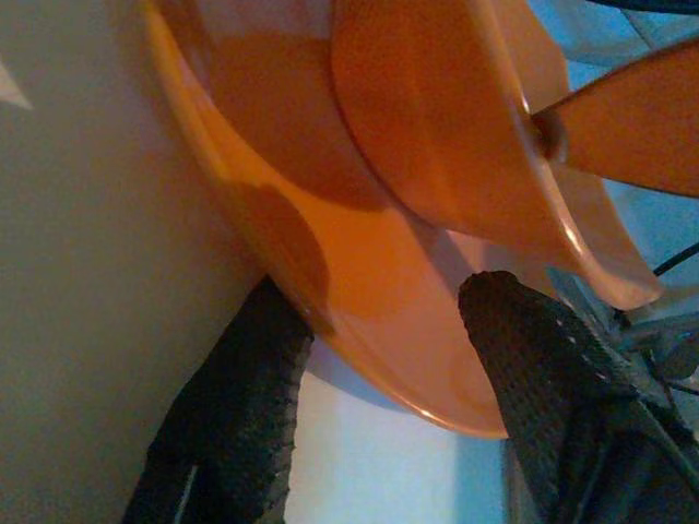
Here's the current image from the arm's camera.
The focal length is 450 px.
Question: The spot at column 214, row 448 is less than 3 cm from camera, true?
Answer: No

Question: What's the camera depth reading for the spot at column 579, row 438?
Answer: Around 6.1 cm

Question: Find the depth of the spot at column 563, row 326.
Answer: Around 7.3 cm

Question: Give me the depth of the spot at column 391, row 166.
Answer: Around 13.1 cm

Question: I'm trying to tell which is farther from the camera, the spot at column 551, row 441 or the spot at column 590, row 84.
Answer: The spot at column 590, row 84

Question: Estimate the distance between the camera and the spot at column 45, row 111.
Answer: Around 7.8 cm

Question: how far between the spot at column 563, row 326 and the spot at column 551, row 441
Answer: Around 1.9 cm

